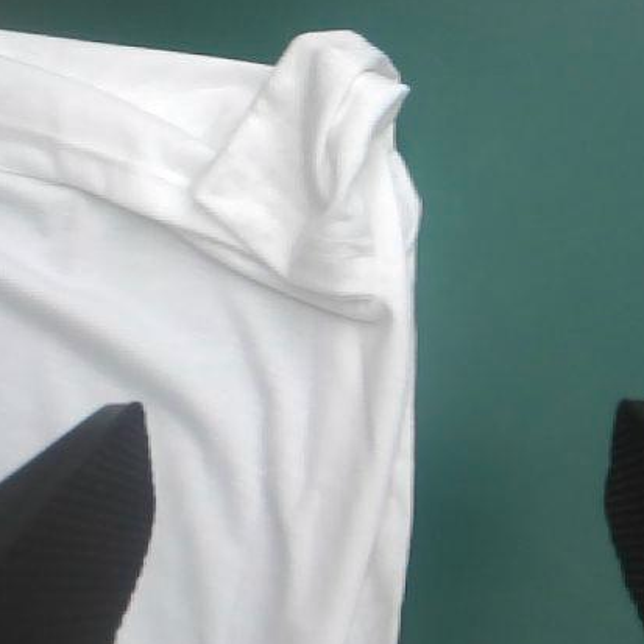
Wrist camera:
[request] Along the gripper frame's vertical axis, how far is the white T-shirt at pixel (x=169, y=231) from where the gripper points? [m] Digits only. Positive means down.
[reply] 0.039
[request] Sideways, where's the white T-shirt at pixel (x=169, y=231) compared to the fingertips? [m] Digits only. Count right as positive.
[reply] -0.090
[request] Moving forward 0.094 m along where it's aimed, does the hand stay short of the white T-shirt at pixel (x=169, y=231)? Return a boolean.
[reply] True
